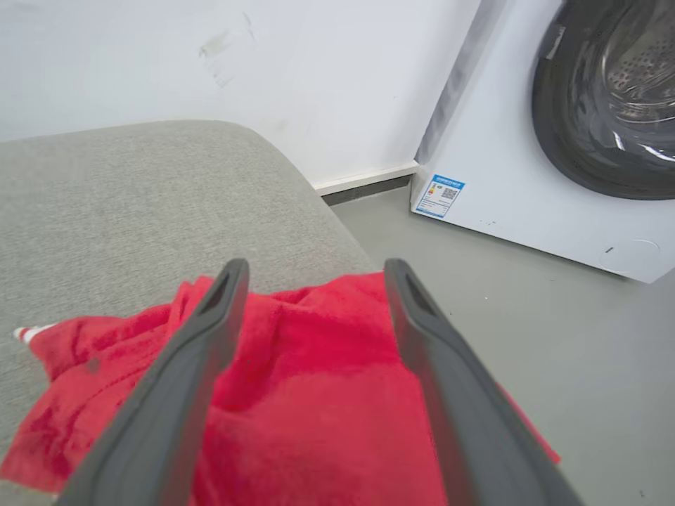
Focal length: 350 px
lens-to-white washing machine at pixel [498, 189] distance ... 75 cm
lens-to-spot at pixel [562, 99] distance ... 56 cm
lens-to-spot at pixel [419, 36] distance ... 61 cm
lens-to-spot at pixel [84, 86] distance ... 39 cm
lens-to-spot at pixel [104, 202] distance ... 24 cm
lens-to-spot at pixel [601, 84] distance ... 55 cm
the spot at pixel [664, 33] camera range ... 51 cm
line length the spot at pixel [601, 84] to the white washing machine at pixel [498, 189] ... 25 cm
